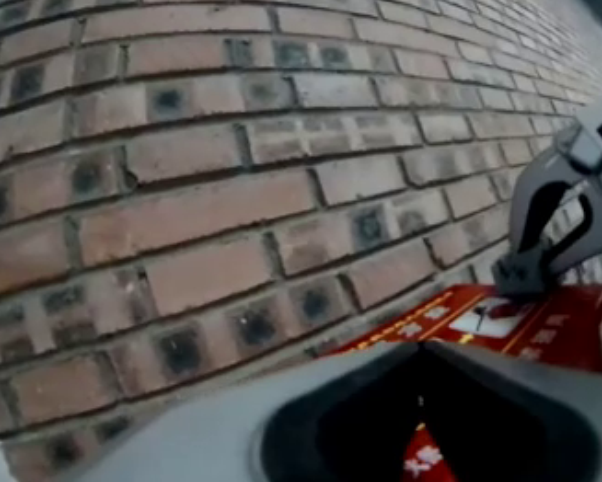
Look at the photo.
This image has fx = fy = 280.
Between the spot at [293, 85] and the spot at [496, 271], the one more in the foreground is the spot at [496, 271].
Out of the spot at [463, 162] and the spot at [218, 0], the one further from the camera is the spot at [463, 162].
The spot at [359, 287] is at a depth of 0.306 m.
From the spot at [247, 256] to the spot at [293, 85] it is 0.207 m.
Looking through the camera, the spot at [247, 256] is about 0.285 m away.
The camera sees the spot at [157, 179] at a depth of 0.274 m.
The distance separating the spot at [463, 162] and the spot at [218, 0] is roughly 0.427 m.
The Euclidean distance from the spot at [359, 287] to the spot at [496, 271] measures 0.147 m.
